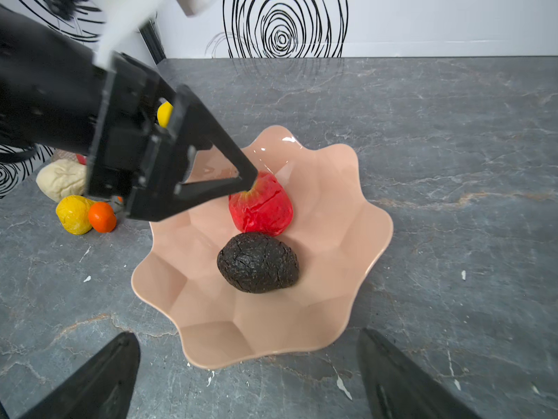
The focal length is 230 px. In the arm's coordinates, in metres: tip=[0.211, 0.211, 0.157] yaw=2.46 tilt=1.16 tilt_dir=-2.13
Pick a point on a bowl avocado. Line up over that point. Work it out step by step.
Bowl avocado: pixel (257, 263)
Spot straight below the gripper: (288, 378)
Error right in the picture ≈ -0.012 m
Error up in the picture ≈ 0.077 m
Picture right, in the arm's axes = (cos(yaw), sin(yaw)) = (cos(2.46), sin(2.46)) = (-0.777, 0.630)
Picture up, in the arm's axes = (-sin(yaw), cos(yaw)) = (-0.630, -0.777)
Move = error right · picture right + error up · picture up = -0.012 · (-0.777, 0.630) + 0.077 · (-0.630, -0.777) = (-0.039, -0.067) m
Goal = tip + move = (0.211, 0.211) + (-0.039, -0.067) = (0.172, 0.144) m
Length of the move = √((-0.039)² + (-0.067)²) = 0.078 m
Lined up before the move (within 0.02 m)? 0.078 ≥ 0.02, so no
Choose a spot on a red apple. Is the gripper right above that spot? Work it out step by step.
Red apple: pixel (262, 206)
Spot straight below the gripper: (288, 378)
Error right in the picture ≈ -0.003 m
Error up in the picture ≈ 0.129 m
Picture right, in the arm's axes = (cos(yaw), sin(yaw)) = (cos(2.46), sin(2.46)) = (-0.777, 0.630)
Picture up, in the arm's axes = (-sin(yaw), cos(yaw)) = (-0.630, -0.777)
Move = error right · picture right + error up · picture up = -0.003 · (-0.777, 0.630) + 0.129 · (-0.630, -0.777) = (-0.079, -0.102) m
Goal = tip + move = (0.211, 0.211) + (-0.079, -0.102) = (0.132, 0.109) m
Length of the move = √((-0.079)² + (-0.102)²) = 0.129 m
Lined up (within 0.02 m)? 0.129 ≥ 0.02, so no
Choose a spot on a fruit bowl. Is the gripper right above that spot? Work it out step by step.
Fruit bowl: pixel (337, 203)
Spot straight below the gripper: (288, 378)
Error right in the picture ≈ 0.073 m
Error up in the picture ≈ 0.142 m
Picture right, in the arm's axes = (cos(yaw), sin(yaw)) = (cos(2.46), sin(2.46)) = (-0.777, 0.630)
Picture up, in the arm's axes = (-sin(yaw), cos(yaw)) = (-0.630, -0.777)
Move = error right · picture right + error up · picture up = 0.073 · (-0.777, 0.630) + 0.142 · (-0.630, -0.777) = (-0.146, -0.064) m
Goal = tip + move = (0.211, 0.211) + (-0.146, -0.064) = (0.065, 0.147) m
Length of the move = √((-0.146)² + (-0.064)²) = 0.159 m
Lined up (within 0.02 m)? 0.159 ≥ 0.02, so no
